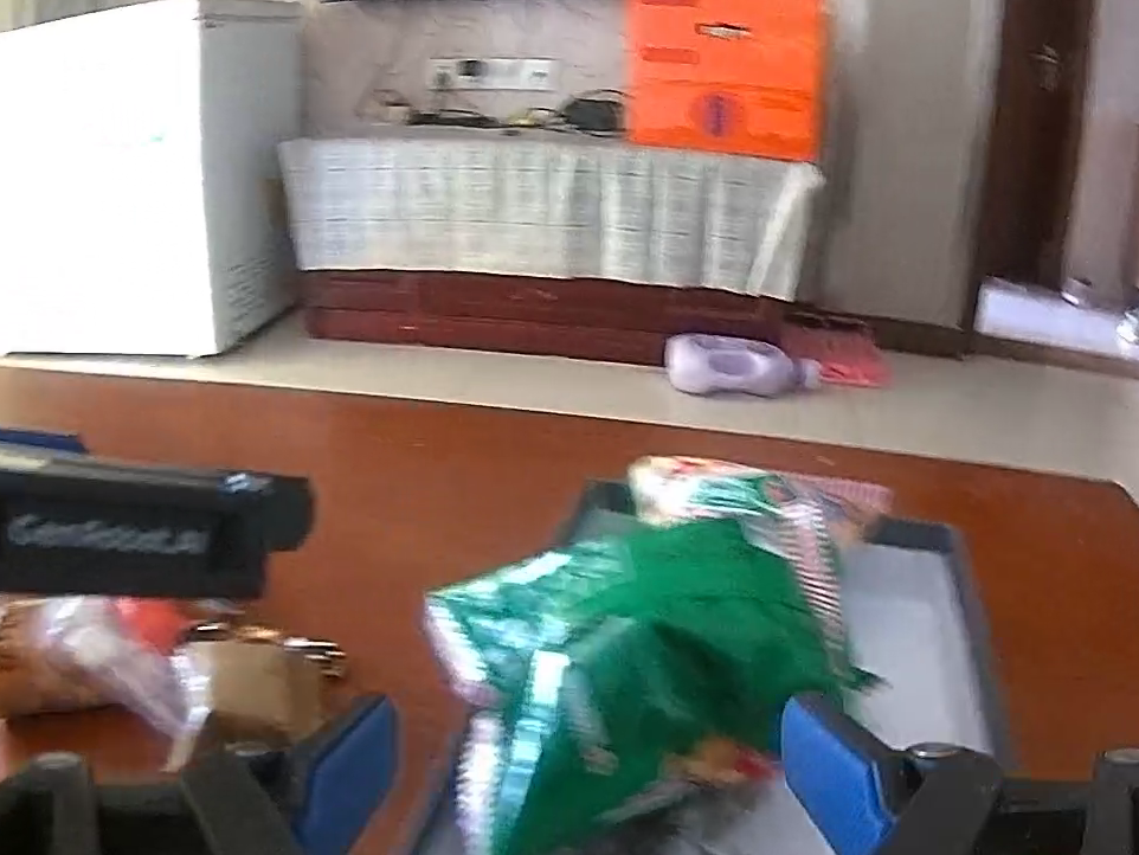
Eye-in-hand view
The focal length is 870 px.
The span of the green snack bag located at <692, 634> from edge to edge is 64 millimetres.
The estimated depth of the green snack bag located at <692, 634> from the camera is 209 millimetres.
